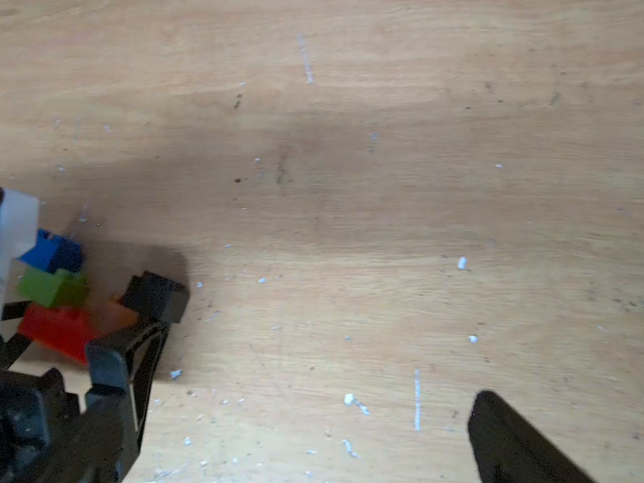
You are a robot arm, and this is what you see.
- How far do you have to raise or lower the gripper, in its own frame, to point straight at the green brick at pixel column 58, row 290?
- 8.4 cm down.
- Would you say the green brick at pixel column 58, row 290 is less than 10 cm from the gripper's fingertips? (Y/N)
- N.
